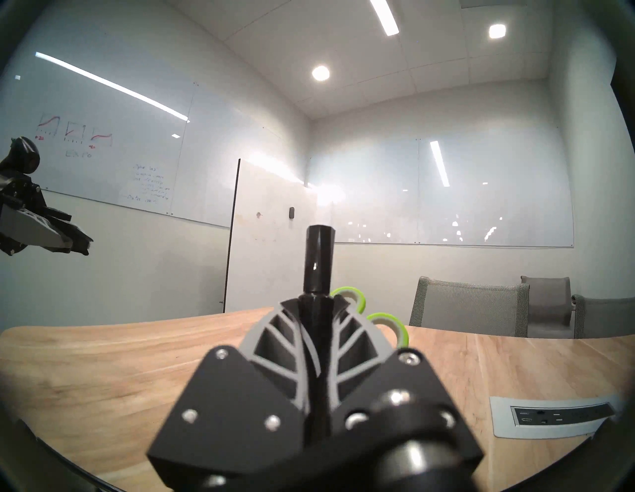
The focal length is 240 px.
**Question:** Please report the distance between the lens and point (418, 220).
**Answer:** 244 centimetres

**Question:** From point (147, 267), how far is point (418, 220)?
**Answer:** 249 centimetres

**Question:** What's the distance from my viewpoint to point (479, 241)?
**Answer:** 210 centimetres

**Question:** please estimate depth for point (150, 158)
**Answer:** 171 centimetres

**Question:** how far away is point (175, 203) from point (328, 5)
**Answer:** 209 centimetres

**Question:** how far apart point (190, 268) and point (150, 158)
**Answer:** 94 centimetres

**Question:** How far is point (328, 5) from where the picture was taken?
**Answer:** 169 centimetres

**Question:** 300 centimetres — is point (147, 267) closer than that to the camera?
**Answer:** yes

